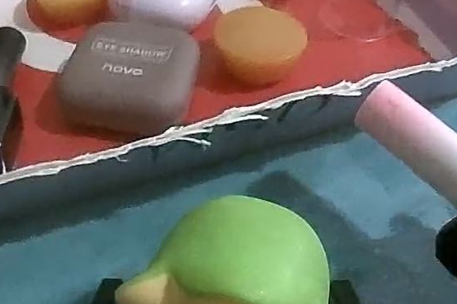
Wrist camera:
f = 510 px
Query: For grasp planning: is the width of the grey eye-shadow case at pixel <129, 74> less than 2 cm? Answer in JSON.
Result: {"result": false}
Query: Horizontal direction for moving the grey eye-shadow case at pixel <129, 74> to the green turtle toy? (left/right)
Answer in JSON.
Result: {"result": "right"}
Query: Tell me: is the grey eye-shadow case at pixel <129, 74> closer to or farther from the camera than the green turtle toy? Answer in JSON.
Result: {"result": "farther"}
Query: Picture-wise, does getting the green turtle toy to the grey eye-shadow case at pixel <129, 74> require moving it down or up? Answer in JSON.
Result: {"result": "up"}
